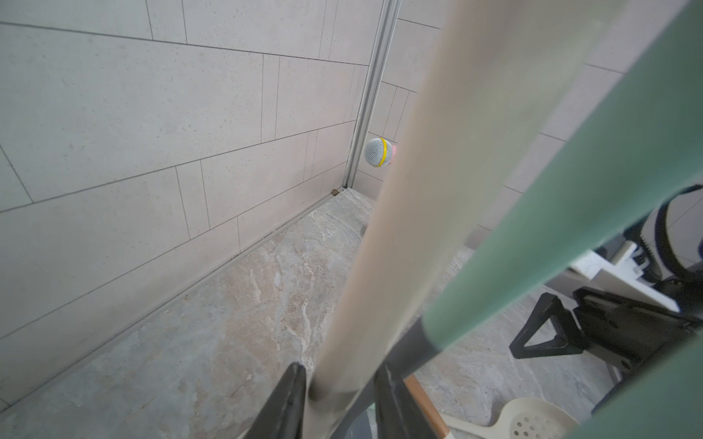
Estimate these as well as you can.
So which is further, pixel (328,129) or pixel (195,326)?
pixel (328,129)
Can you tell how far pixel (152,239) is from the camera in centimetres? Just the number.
34.5
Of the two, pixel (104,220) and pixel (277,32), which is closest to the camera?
pixel (104,220)
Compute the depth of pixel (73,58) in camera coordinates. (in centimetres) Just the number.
21.5
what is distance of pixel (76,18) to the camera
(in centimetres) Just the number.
20.7
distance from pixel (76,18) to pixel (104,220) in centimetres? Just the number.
18.3
